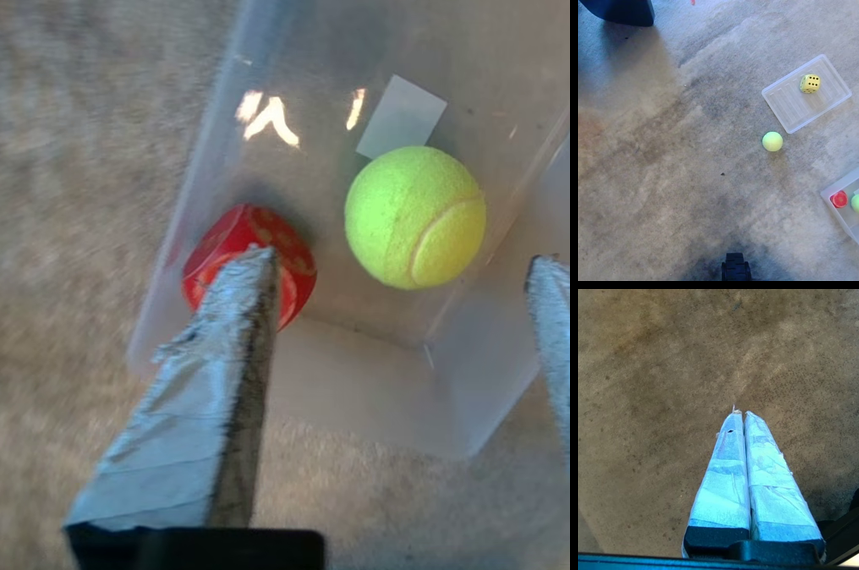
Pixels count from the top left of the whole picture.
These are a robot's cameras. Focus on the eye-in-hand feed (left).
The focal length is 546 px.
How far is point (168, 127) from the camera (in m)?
0.259
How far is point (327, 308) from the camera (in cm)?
32.0
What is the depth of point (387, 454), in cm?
38.9
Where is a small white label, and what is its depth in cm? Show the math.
Position in the image: (401, 116)
Opposite edges: (373, 112), (428, 141)
Apparent size = sqrt((428 - 373)^2 + (141 - 112)^2) = 62 px
True size: about 3.1 cm
Depth = focal length * true size / apparent size = 546 * 3.1 / 62 = 27.3 cm
